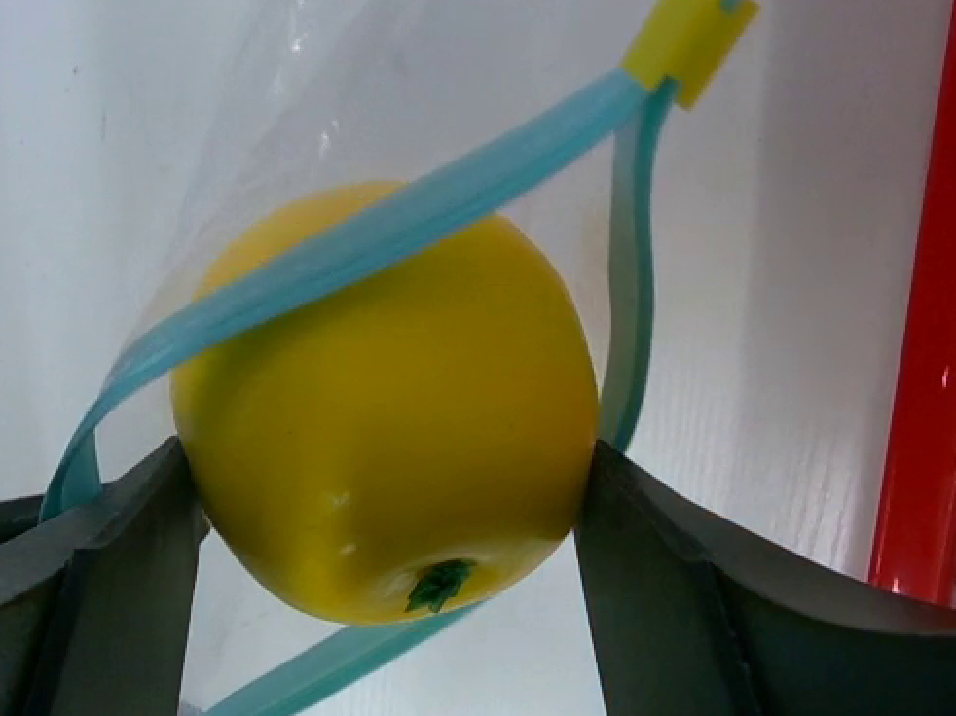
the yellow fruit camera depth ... 4.4 inches
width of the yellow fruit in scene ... 2.7 inches
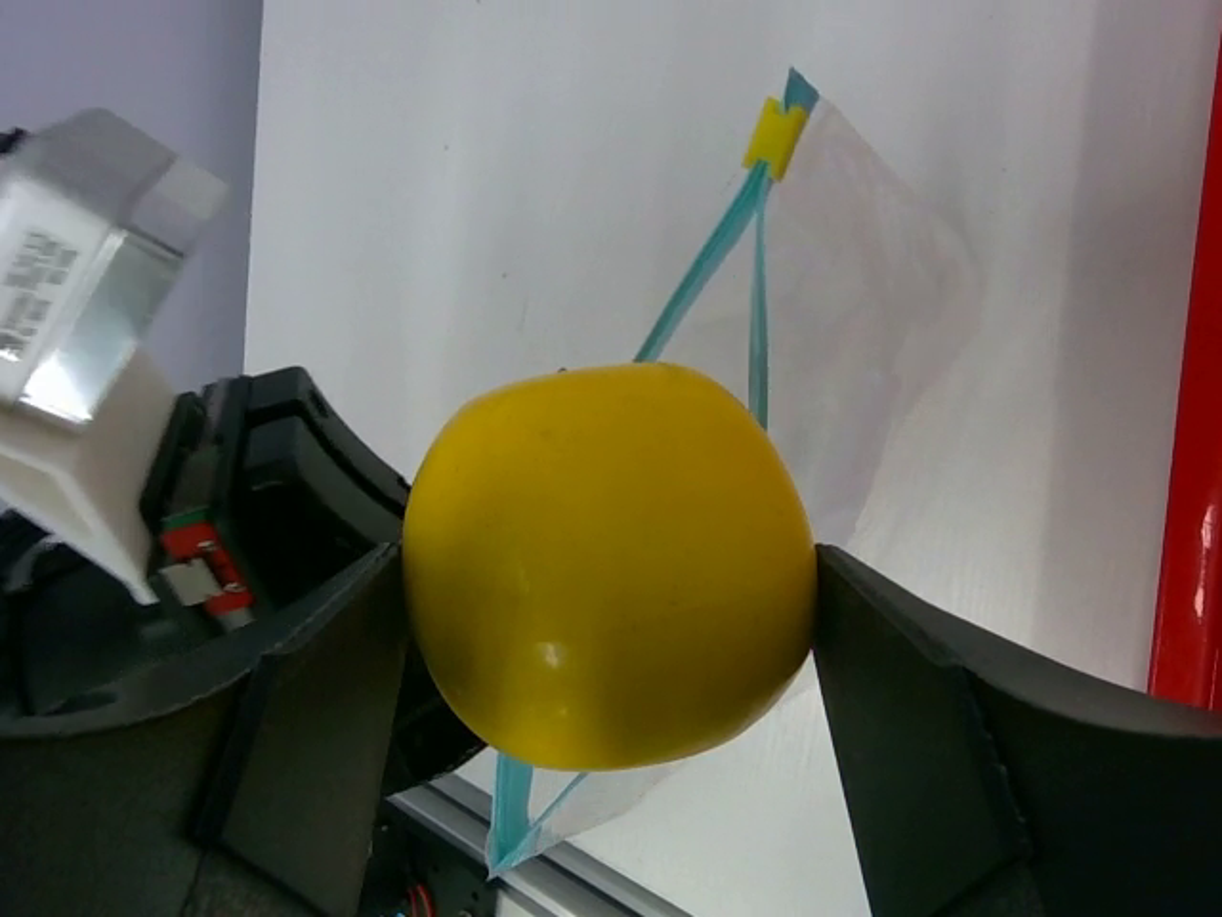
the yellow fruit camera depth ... 4.6 inches
